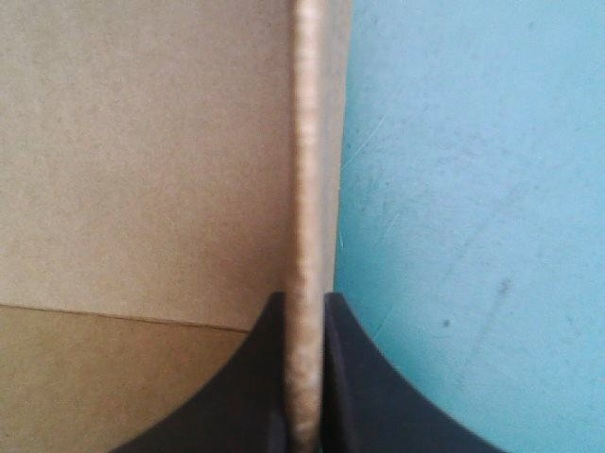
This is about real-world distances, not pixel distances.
- direct distance the point at [358, 265]–the point at [406, 101]: 9.8 cm
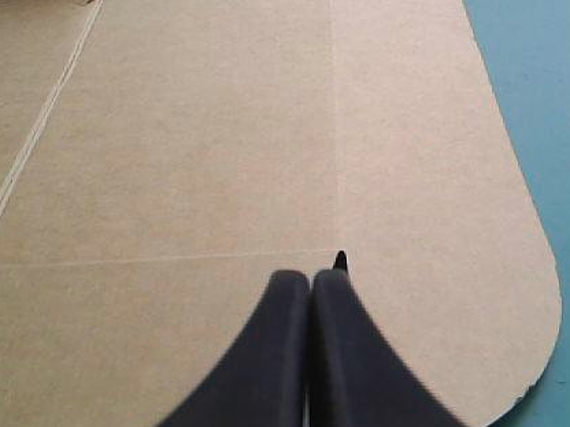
- direct distance the point at [325, 159]–the point at [18, 281]: 16.9 cm
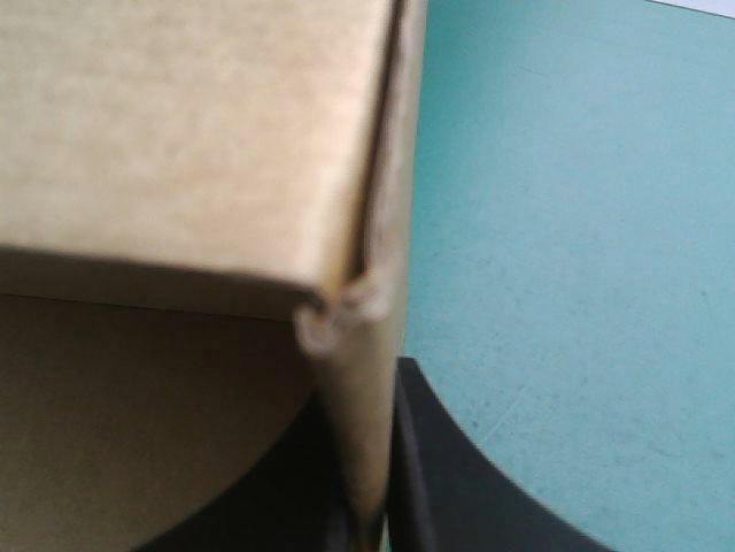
- direct distance the point at [674, 527]–the point at [561, 458]: 4.2 cm
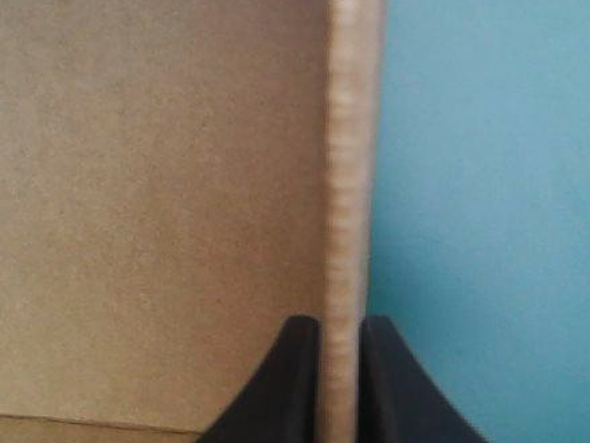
- direct distance the point at [175, 294]–the point at [274, 367]: 9.1 cm
